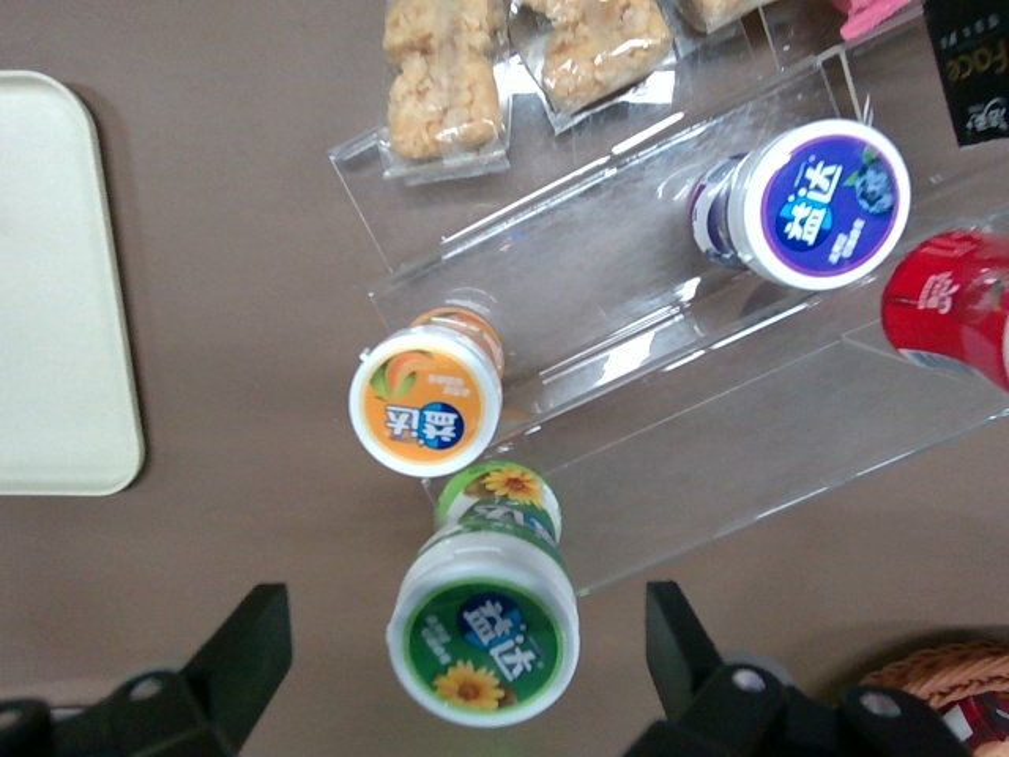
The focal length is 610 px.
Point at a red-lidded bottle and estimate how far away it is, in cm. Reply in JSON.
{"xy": [946, 302], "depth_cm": 19.3}
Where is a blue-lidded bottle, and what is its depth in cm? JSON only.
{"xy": [828, 204], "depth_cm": 19.9}
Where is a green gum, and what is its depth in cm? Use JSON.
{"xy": [484, 633], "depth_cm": 17.0}
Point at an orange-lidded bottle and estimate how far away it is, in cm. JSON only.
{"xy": [428, 413], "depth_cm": 22.0}
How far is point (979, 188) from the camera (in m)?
0.351
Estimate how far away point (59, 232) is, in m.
0.383
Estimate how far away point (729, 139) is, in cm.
35.0
